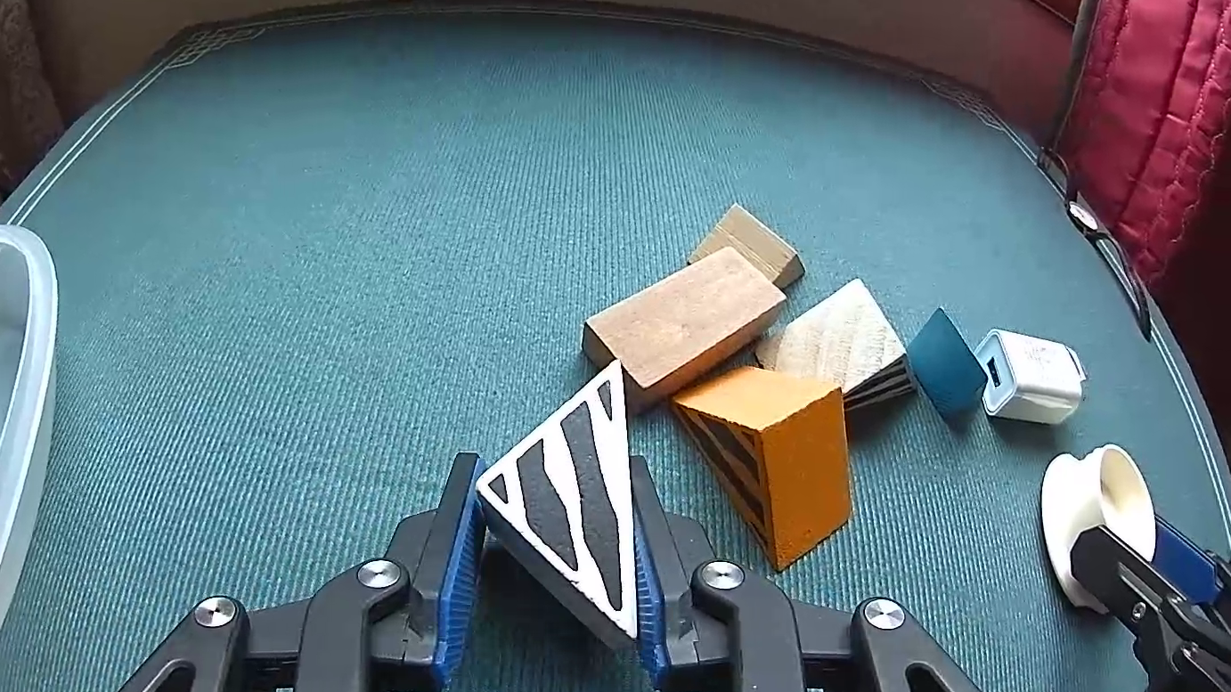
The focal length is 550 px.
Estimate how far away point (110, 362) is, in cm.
15.0
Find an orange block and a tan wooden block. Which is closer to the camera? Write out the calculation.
Orange block: pixel (770, 433), depth ~ 11.5 cm
Tan wooden block: pixel (671, 332), depth ~ 15.1 cm
Compare the depths: 11.5 < 15.1
Answer: orange block
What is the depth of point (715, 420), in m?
0.131
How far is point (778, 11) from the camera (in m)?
0.370
